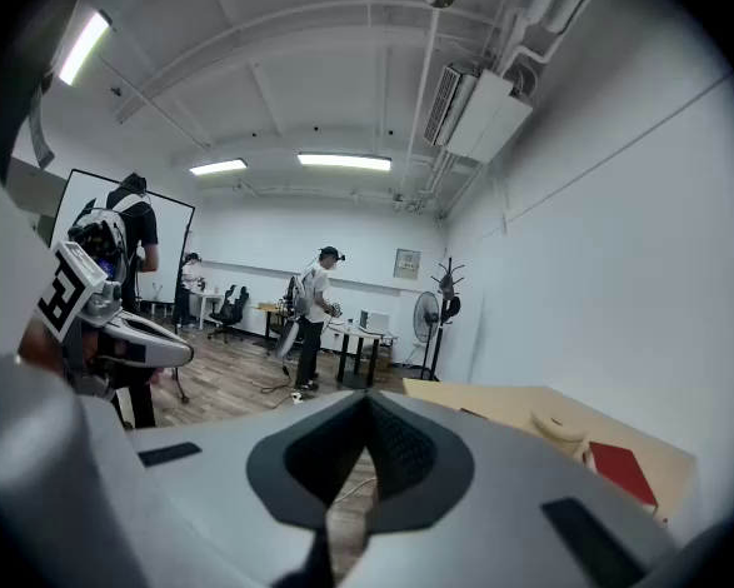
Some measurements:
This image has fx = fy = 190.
<question>Is pixel (527, 249) further back in the scene than pixel (450, 288)?</question>
<answer>No</answer>
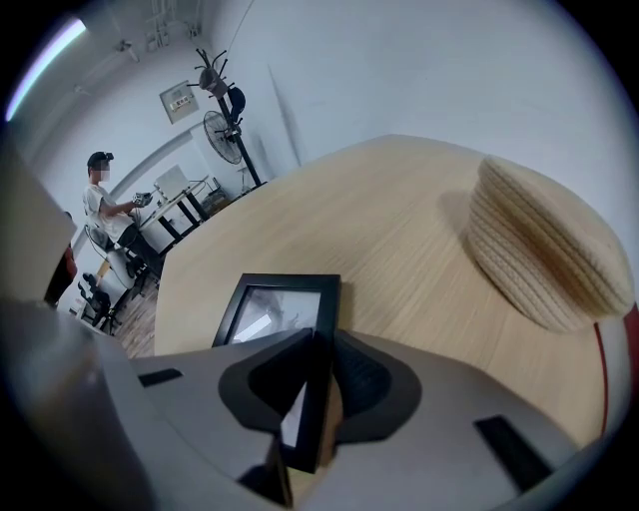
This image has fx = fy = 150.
<question>Is pixel (196, 191) further back in the scene than pixel (337, 230)?</question>
<answer>Yes</answer>
